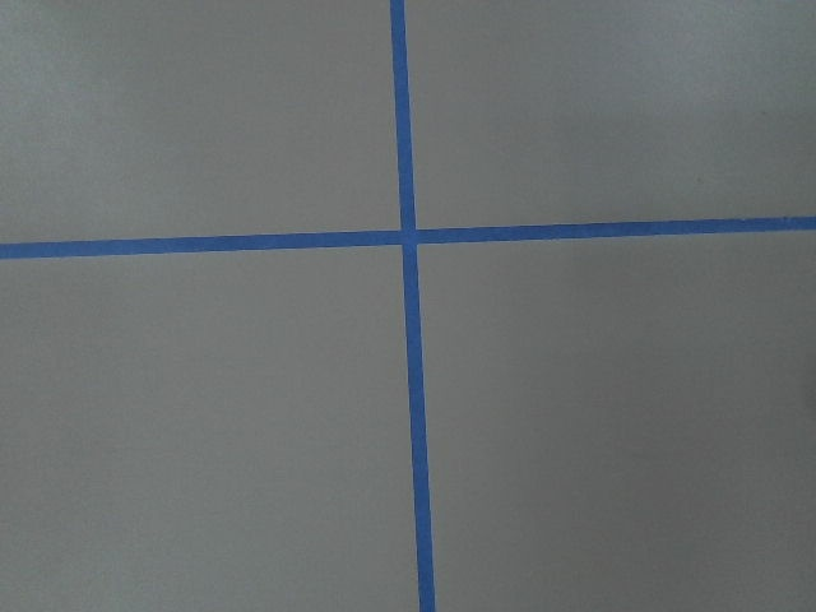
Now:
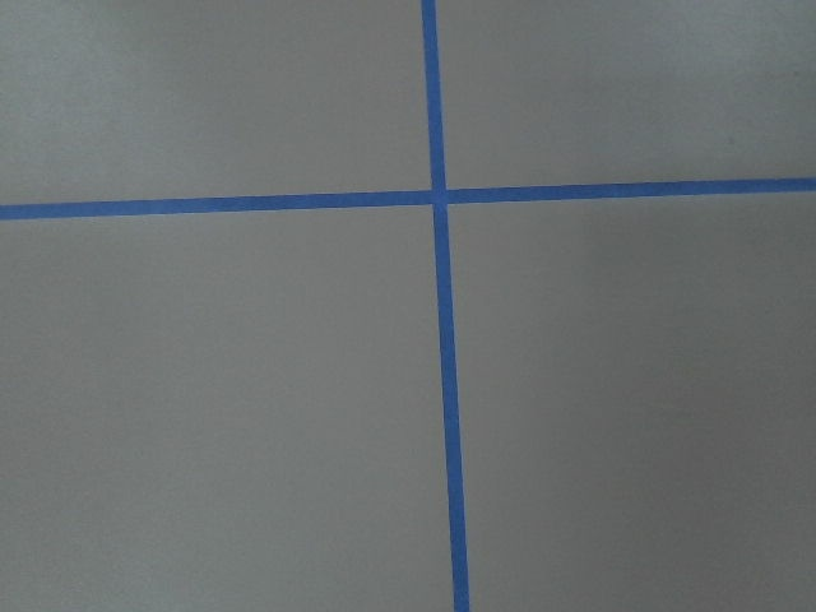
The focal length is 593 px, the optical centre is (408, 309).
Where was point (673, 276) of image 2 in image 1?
[642, 316]
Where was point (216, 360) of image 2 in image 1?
[180, 405]
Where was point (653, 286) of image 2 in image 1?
[622, 326]
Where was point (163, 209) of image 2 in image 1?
[126, 250]
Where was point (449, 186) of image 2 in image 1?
[419, 226]
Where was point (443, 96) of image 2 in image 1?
[412, 134]
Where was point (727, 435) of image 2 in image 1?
[694, 475]
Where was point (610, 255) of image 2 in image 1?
[579, 296]
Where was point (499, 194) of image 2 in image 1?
[469, 234]
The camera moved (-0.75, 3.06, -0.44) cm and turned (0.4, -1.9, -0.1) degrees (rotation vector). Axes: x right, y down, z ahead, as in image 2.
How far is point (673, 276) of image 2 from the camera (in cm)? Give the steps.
Same point in image 1: (642, 316)
Lens distortion: small
With the camera's turn undone = (642, 316) rotated by (-0.4, 1.9, 0.1) degrees = (665, 321)
Disparity in y = 321 - 276 = 45 px
Pixels from centre = 321 - 309 = 12 px
Depth = (focal length * move down - pixels from centre * move ahead) / disparity = (593 * 3.06 - 12 * (-0.44)) / 45 = (1814.58 - (-5.28)) / 45 = 1819.86 / 45 = 40.4 cm
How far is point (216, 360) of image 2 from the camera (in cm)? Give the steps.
Same point in image 1: (180, 405)
Lens distortion: small
With the camera's turn undone = (180, 405) rotated by (-0.4, 1.9, 0.1) degrees = (202, 408)
Disparity in y = 408 - 360 = 48 px
Pixels from centre = 408 - 309 = 99 px
Depth = (focal length * move down - pixels from centre * move ahead) / disparity = (593 * 3.06 - 99 * (-0.44)) / 48 = (1814.58 - (-43.56)) / 48 = 1858.14 / 48 = 38.7 cm
